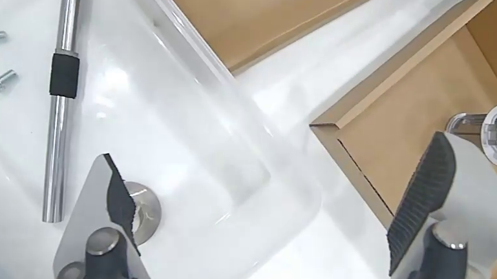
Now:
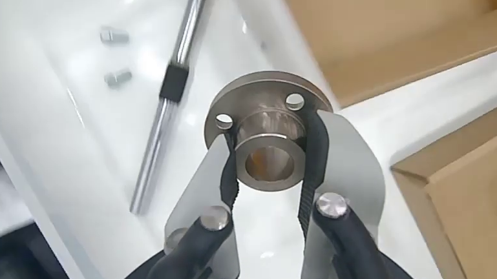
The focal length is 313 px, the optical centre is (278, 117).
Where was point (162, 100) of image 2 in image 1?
[54, 97]
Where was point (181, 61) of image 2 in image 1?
[68, 52]
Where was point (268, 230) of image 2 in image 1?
[198, 209]
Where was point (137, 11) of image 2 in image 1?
[10, 7]
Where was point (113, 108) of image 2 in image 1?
[2, 115]
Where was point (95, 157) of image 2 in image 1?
out of view
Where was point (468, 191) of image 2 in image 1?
[389, 133]
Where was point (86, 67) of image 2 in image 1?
out of view
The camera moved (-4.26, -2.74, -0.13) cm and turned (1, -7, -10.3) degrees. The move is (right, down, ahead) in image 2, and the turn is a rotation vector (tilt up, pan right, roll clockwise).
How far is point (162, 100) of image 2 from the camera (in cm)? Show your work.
In image 1: (54, 97)
Lens distortion: small
Without the rotation = (54, 97) rotated by (-1, 7, 10.3) degrees = (114, 70)
Parallax in x = 114 − 162 = -48 px
Pixels from centre = 114 − 278 = -164 px
Depth = (focal length × move right − pixels from centre × move ahead) ÷ parallax = (313 × (-4.26) − (-164) × (-0.13)) ÷ (-48) = (-1333.38 − 21.32) ÷ (-48) = -1354.7 ÷ (-48) = 28.2 cm
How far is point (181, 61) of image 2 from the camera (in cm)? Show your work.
In image 1: (68, 52)
Lens distortion: small
Without the rotation = (68, 52) rotated by (-1, 7, 10.3) degrees = (133, 31)
Parallax in x = 133 − 181 = -48 px
Pixels from centre = 133 − 278 = -145 px
Depth = (focal length × move right − pixels from centre × move ahead) ÷ parallax = (313 × (-4.26) − (-145) × (-0.13)) ÷ (-48) = (-1333.38 − 18.85) ÷ (-48) = -1352.23 ÷ (-48) = 28.2 cm
